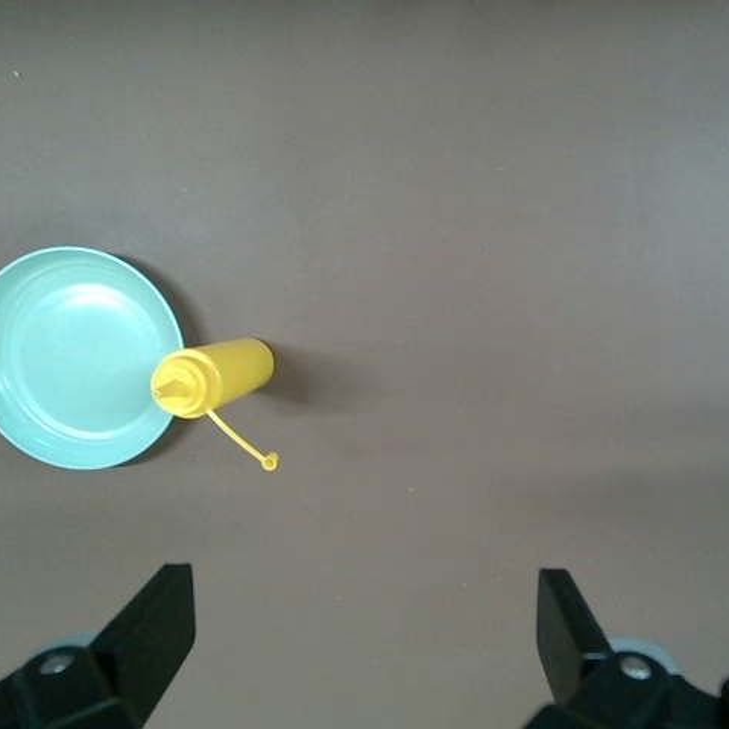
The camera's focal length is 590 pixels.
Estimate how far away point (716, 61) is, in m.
0.483
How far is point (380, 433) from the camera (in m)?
0.534
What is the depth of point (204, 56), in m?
0.502
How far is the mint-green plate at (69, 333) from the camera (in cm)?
53.6
